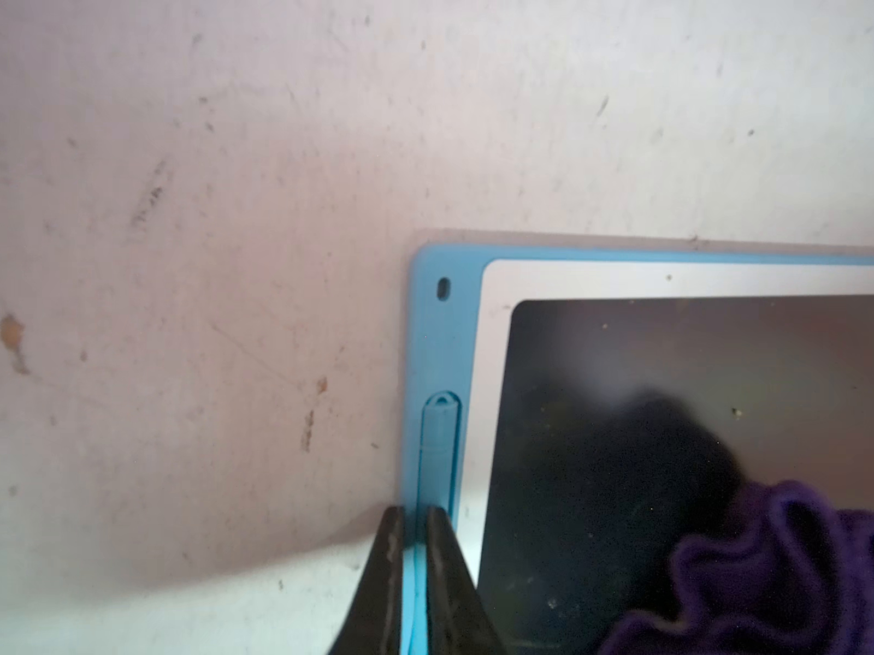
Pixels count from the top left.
end effector aim correction toward the drawing tablet near column 737, row 351:
Right 3.7 in, up 1.3 in
forward gap from the gripper tips along the gripper's pointing direction to the drawing tablet near column 737, row 351:
1.1 in
